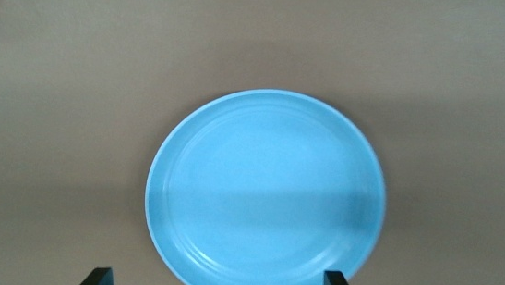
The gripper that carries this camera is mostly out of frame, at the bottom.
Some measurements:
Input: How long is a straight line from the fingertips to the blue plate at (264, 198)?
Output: Around 15.6 centimeters.
